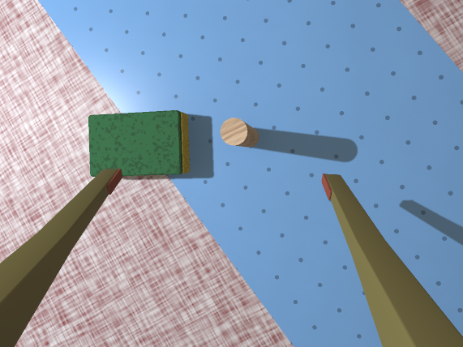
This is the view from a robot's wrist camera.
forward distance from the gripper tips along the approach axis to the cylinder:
69mm
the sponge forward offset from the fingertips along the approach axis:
125mm
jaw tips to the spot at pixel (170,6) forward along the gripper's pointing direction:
205mm
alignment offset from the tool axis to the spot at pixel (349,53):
101mm to the right / 28mm up
